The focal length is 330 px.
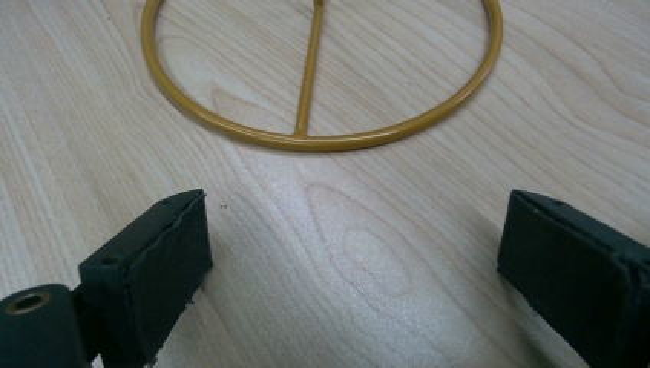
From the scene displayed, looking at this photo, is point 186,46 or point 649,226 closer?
point 649,226

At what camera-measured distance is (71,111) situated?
0.13 metres

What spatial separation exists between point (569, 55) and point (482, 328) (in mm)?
126

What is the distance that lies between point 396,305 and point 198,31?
0.477ft

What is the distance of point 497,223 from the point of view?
0.11m

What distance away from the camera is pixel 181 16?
0.526 ft

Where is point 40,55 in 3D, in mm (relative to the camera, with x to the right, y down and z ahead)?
(-128, -58, 149)

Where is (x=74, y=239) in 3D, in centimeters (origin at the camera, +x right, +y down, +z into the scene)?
(-8.1, 1.8, 10.8)

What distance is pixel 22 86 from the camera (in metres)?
0.14

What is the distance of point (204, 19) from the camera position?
0.16m

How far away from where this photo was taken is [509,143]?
0.12 meters

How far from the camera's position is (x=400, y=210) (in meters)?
0.11

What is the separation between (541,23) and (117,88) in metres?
0.19

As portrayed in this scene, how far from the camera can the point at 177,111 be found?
133 millimetres

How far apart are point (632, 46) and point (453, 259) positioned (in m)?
0.13

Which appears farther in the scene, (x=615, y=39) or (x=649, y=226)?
(x=615, y=39)

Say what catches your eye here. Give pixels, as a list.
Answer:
- ring (322, 141)
